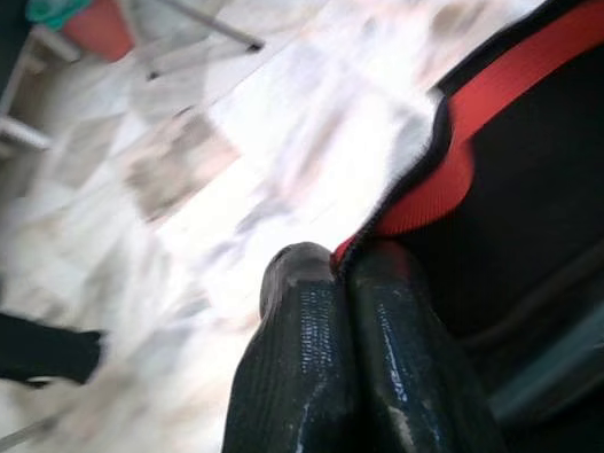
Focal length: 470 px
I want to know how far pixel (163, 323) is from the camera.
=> Approximately 104.6 cm.
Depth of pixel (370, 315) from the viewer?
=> Pixel (370, 315) sits about 6.4 cm away.
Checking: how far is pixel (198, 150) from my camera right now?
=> Somewhere near 119.2 cm.
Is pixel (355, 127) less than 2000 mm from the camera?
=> Yep
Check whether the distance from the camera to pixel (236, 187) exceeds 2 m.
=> Nope
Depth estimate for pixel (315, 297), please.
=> Its depth is about 6.7 cm.
